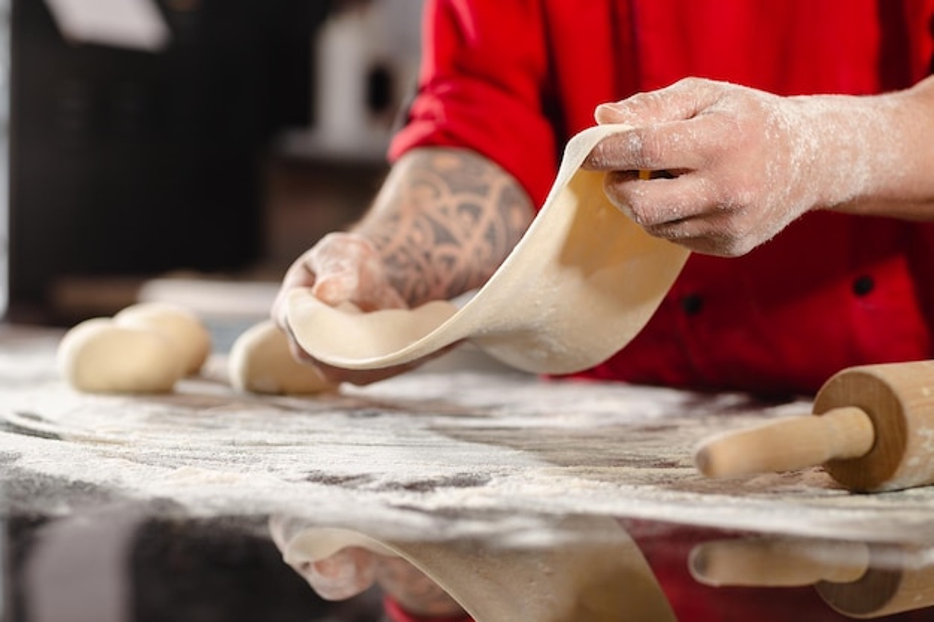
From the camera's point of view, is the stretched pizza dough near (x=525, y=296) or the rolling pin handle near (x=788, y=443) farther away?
I think the stretched pizza dough.
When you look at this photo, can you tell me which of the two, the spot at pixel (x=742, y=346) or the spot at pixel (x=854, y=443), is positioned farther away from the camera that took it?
The spot at pixel (x=742, y=346), by depth.
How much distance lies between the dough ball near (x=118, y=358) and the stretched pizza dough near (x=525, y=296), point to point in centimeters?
Somewhere around 40.7 centimetres.
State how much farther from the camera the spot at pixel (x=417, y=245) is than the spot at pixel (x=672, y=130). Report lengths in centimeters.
The spot at pixel (x=417, y=245) is farther by 37.8 centimetres.
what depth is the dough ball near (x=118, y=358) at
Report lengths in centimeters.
That's 132.1 centimetres.
